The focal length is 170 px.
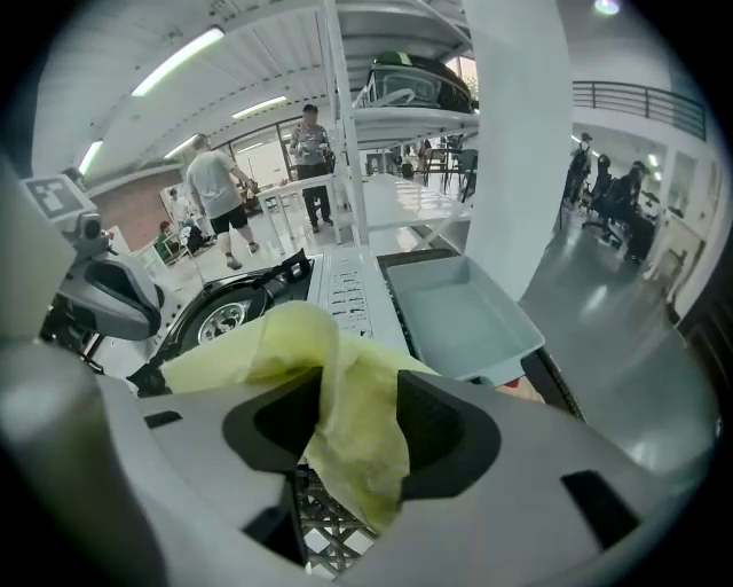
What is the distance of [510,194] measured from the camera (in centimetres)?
40.1

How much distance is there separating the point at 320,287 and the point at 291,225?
3.08m

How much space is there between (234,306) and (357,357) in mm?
194

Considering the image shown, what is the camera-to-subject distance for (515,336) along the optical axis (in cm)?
18.0

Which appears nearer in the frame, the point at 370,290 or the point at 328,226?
the point at 370,290

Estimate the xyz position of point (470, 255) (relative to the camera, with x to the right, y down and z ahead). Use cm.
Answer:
(46.1, -13.5, 66.3)

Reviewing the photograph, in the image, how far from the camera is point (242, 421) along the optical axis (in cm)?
4.5

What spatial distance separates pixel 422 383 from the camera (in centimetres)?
8.0

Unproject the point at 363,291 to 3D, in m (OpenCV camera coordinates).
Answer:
(0.001, 0.006, 0.188)

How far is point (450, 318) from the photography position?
244 mm

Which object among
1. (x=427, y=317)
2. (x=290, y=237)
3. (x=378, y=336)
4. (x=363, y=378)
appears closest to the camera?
(x=363, y=378)

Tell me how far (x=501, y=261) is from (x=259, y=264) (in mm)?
2256

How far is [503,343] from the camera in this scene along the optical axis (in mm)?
186

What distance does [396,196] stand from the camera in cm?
99.8

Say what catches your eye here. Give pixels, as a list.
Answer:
- cloth (345, 396)

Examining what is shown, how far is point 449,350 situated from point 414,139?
1472 millimetres

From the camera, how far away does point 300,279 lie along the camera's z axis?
0.23 m

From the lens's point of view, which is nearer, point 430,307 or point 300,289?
point 300,289
